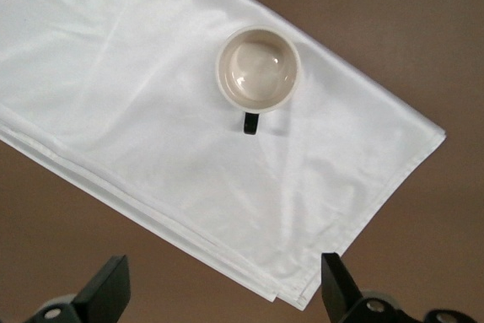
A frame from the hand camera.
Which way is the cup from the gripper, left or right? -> Right.
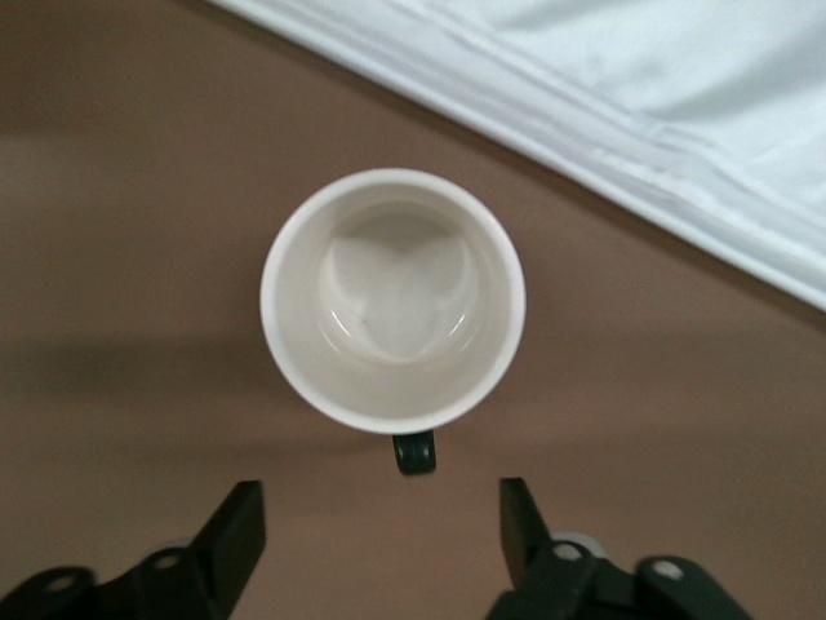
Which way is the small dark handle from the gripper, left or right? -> Right.
